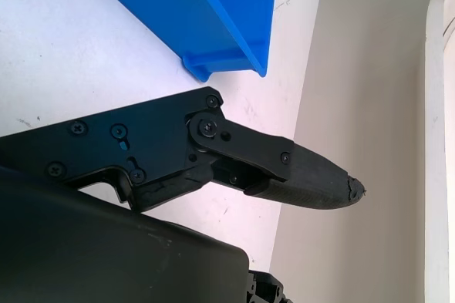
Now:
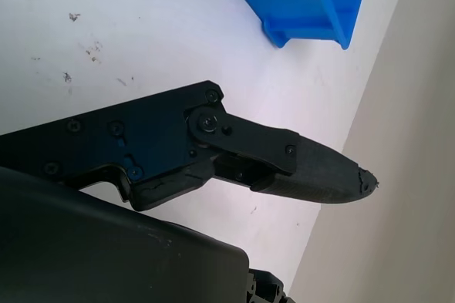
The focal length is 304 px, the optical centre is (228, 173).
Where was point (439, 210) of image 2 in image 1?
[382, 218]
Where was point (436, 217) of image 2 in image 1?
[381, 226]
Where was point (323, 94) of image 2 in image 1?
[256, 124]
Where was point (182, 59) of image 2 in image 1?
[99, 96]
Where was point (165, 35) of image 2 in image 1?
[77, 73]
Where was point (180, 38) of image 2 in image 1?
[94, 75]
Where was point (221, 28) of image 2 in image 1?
[139, 66]
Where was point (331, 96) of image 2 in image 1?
[265, 125]
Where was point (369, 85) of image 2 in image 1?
[300, 113]
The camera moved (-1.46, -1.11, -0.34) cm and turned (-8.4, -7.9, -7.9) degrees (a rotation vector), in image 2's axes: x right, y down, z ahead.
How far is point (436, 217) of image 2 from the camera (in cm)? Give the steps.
Same point in image 1: (381, 226)
Lens distortion: small
Without the rotation = (381, 226) rotated by (8.4, 7.9, 7.9) degrees = (427, 208)
Disparity in x = 427 - 436 = -9 px, too small to triangulate
Depth ≈ 36.2 cm
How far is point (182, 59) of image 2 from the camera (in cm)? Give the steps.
Same point in image 1: (99, 96)
Lens distortion: small
Without the rotation = (99, 96) rotated by (8.4, 7.9, 7.9) degrees = (155, 37)
Disparity in x = 155 - 182 = -27 px
Pixels from centre = 155 - 228 = -73 px
Depth = (focal length · move right - pixels from centre · move ahead) / disparity = (304 · (-1.46) - (-73) · (-0.34)) / (-27) = (-443.84 - 24.82) / (-27) = -468.66 / (-27) = 17.4 cm
